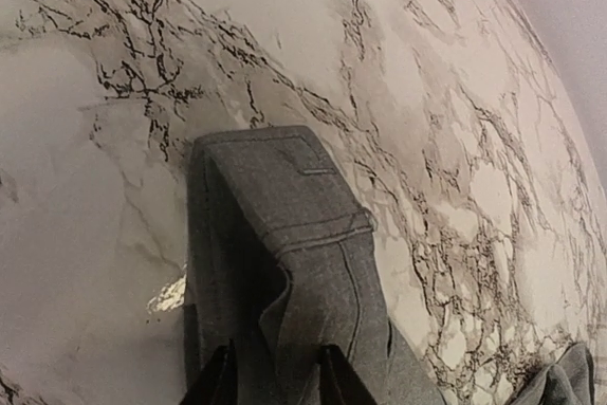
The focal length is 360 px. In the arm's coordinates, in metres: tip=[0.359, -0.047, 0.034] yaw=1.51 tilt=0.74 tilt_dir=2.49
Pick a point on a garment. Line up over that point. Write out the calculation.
Garment: at (283, 283)
Going straight down, the gripper lands at: (276, 358)
Gap right in the image ≈ 0.004 m
Gap up in the image ≈ 0.022 m
Image right, in the arm's axes = (cos(yaw), sin(yaw)) = (cos(1.51), sin(1.51)) = (0.061, 0.998)
Image up, in the arm's axes = (-sin(yaw), cos(yaw)) = (-0.998, 0.061)
Move = gap right · image right + gap up · image up = 0.004 · (0.061, 0.998) + 0.022 · (-0.998, 0.061) = (-0.022, 0.005) m
Target = tip + move = (0.359, -0.047) + (-0.022, 0.005) = (0.337, -0.042) m
Distance to move = √((-0.022)² + 0.005²) = 0.023 m
Lined up already (within 0.02 m)? 0.023 ≥ 0.02, so no
